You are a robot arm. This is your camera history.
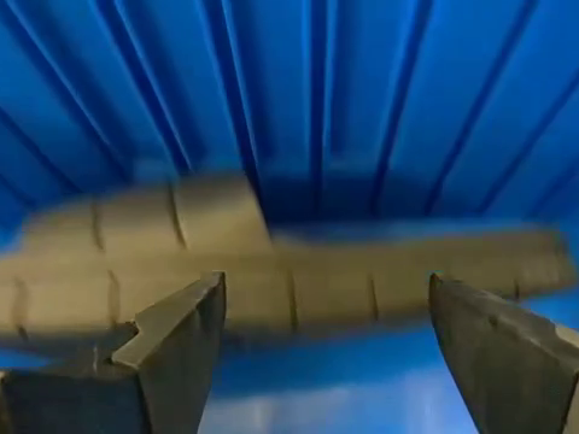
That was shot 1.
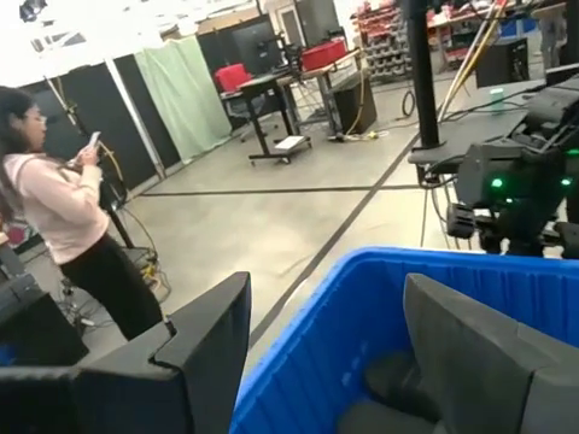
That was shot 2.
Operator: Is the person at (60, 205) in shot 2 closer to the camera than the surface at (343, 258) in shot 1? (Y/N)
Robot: N
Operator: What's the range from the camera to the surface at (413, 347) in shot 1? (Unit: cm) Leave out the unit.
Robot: 20.2
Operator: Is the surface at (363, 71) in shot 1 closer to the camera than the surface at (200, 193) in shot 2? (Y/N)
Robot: Y
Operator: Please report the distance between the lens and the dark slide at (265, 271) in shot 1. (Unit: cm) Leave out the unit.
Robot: 12.1
